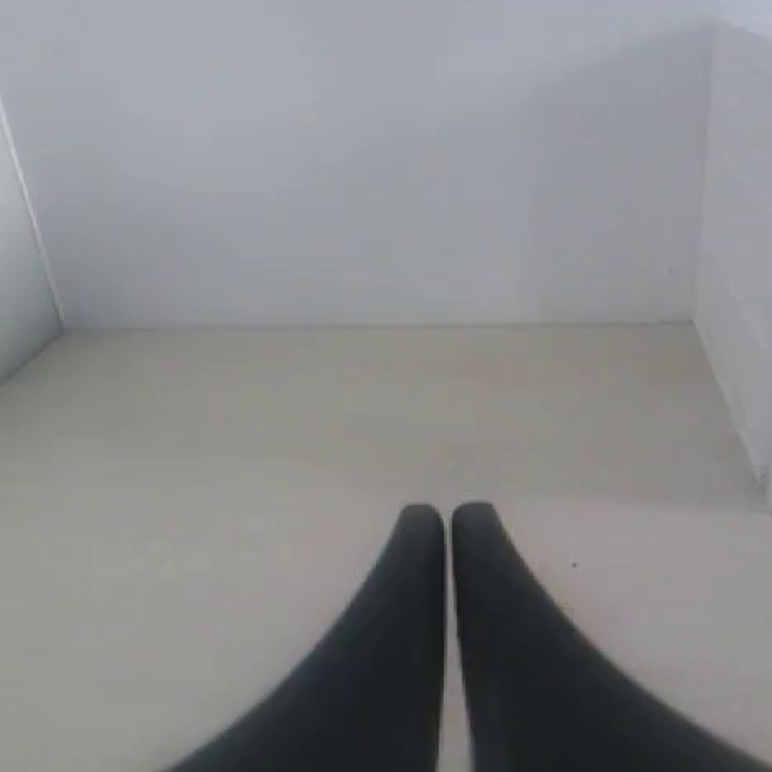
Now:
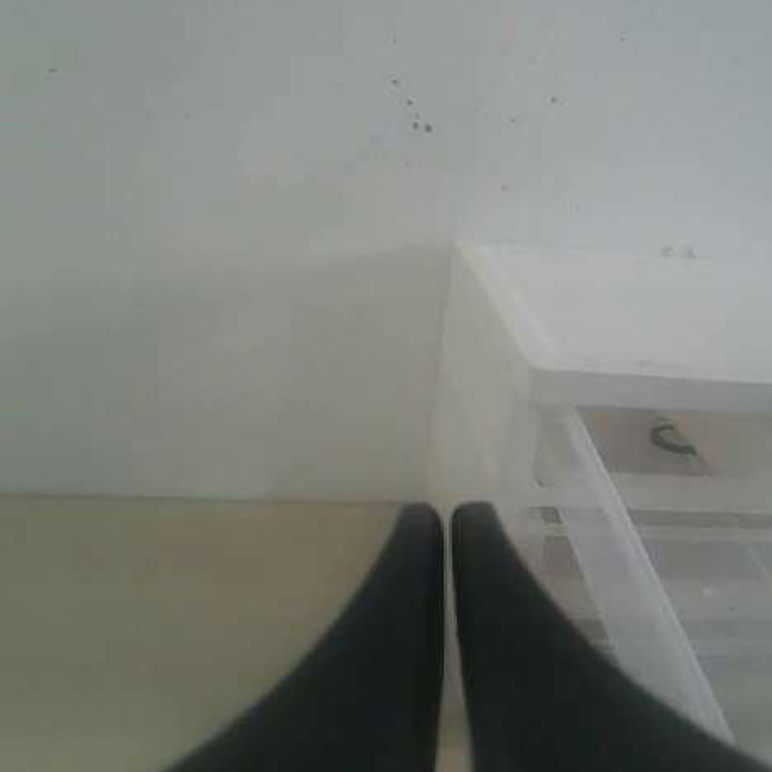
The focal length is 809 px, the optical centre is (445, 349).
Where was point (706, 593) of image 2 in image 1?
out of view
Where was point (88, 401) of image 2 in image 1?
[368, 230]
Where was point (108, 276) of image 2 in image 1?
[375, 102]
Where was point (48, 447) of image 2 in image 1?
[338, 277]
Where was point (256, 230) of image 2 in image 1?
[509, 33]
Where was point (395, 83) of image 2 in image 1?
out of view
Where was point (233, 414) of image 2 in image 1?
[497, 233]
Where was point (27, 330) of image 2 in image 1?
[312, 165]
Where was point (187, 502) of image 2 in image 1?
[461, 325]
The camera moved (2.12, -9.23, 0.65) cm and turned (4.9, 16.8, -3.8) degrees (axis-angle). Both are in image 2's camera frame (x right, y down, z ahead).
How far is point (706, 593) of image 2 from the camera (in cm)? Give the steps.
Match in image 1: out of view, so can't triangulate
Estimated depth: about 47.4 cm
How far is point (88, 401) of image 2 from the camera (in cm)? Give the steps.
Match in image 1: (368, 230)
Lens distortion: small
Corrected for the turn = (368, 230) rotated by (-4.9, -16.8, 3.8) degrees = (123, 281)
Disparity in y = 281 - 401 = -120 px
Pixels from centre = 281 - 349 = -68 px
Depth = (focal length * move down - pixels from centre * move ahead) / disparity = (809 * (-9.23) - (-68) * 0.65) / (-120) = (-7467.07 - (-44.2)) / (-120) = -7422.87 / (-120) = 61.9 cm
